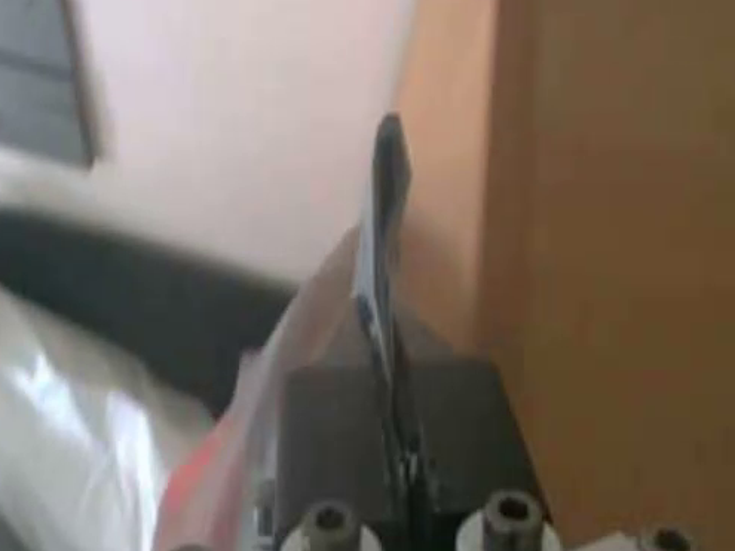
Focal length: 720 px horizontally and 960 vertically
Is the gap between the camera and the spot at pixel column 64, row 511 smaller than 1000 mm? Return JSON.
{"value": true}
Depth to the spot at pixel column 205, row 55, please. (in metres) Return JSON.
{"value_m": 0.481}
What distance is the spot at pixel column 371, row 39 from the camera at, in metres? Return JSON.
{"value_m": 0.450}
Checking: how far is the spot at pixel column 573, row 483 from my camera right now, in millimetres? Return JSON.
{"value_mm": 158}
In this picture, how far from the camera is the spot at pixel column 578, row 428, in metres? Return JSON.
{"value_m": 0.163}
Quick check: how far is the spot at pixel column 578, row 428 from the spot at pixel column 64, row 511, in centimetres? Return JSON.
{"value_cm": 61.6}
